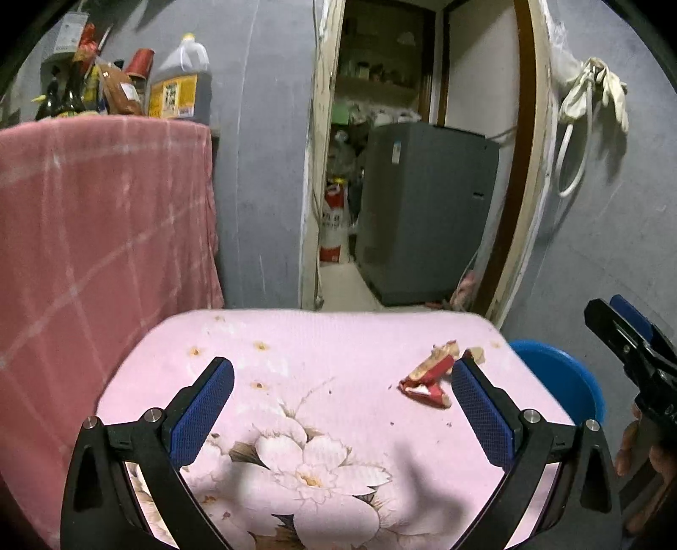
i need the depth for the spot at (279, 353)
(in mm)
245
Which of the spot at (176, 143) and the spot at (140, 133) is at the greater distance from the camera?
spot at (176, 143)
Work out how far the spot at (140, 133) is from the spot at (309, 407). (in mm)
337
camera distance: the spot at (309, 407) less than the spot at (362, 73)?
yes
What's the depth of the spot at (429, 81) in this frame? (in mm)
1354
How distant is the spot at (379, 161) from the spot at (279, 353)? (in mm)
1136
